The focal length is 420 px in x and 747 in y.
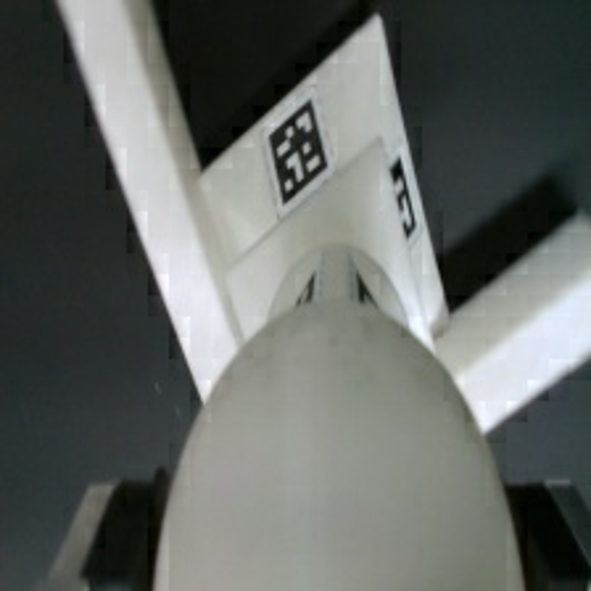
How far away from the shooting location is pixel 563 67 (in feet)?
0.595

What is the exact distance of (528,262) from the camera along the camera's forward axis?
0.183 m

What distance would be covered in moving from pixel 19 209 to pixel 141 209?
76 mm

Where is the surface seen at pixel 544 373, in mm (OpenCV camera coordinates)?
(102, 19, 174)

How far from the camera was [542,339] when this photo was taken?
172 millimetres

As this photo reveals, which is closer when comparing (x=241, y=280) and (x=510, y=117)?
(x=241, y=280)

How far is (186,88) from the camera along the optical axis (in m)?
0.182

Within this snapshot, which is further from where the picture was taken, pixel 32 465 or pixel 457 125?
pixel 32 465

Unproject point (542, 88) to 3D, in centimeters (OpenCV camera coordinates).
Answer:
(10.6, -5.0, 18.3)

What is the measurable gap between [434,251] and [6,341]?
209 millimetres

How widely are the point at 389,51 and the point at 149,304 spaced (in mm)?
129

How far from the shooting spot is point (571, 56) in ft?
0.593

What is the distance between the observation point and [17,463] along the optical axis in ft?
0.713

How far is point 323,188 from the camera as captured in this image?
128mm

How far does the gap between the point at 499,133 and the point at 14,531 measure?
272 millimetres

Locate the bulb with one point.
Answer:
(331, 436)

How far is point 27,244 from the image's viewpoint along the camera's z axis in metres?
0.195

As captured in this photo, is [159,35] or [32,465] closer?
[159,35]
